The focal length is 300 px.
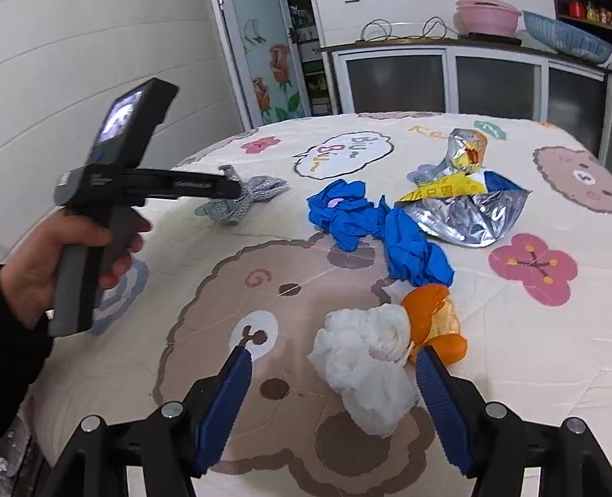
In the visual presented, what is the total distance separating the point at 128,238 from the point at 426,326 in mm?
238

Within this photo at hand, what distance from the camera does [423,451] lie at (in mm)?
114

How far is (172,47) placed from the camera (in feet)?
4.19

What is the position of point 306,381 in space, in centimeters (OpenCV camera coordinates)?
(-0.1, 7.8, 16.5)

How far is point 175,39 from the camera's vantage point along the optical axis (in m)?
1.28

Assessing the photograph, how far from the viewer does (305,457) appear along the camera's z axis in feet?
0.41

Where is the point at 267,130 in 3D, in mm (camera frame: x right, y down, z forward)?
(-90, -270, 649)

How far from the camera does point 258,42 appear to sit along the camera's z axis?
6.144 ft

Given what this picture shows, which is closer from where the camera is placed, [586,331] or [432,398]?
[432,398]

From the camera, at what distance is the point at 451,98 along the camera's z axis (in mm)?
1101

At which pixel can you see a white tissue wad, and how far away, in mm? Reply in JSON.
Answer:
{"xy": [364, 361], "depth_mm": 122}

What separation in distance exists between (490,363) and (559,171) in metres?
0.35

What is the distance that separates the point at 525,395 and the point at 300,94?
2651 millimetres

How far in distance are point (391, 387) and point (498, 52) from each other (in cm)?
142.2

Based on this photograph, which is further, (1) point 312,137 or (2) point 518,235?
(1) point 312,137

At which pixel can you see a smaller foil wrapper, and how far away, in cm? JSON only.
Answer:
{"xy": [464, 148], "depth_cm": 26.8}

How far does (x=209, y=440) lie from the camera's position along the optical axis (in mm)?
69

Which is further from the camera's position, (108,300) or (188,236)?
(188,236)

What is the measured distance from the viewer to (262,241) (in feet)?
0.98
